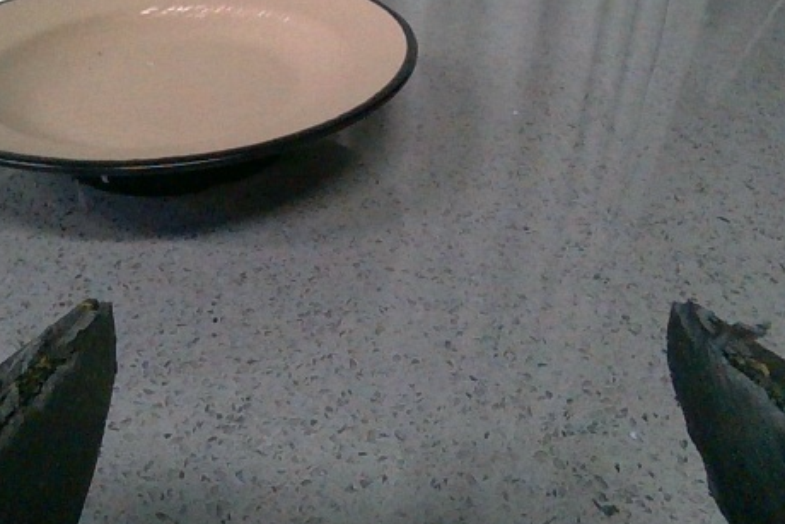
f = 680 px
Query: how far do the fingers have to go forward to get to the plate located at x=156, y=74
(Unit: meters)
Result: Only counting the approach direction, the plate located at x=156, y=74 is forward of the fingertip plane by 0.252 meters.
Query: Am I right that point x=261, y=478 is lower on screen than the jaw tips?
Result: Yes.
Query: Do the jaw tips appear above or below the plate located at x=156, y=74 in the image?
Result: In the image, the jaw tips are below the plate located at x=156, y=74.
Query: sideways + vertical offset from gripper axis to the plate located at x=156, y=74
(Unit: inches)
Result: To line the gripper up with the plate located at x=156, y=74 in its own frame, it should move 3.7 inches left and 2.5 inches down.
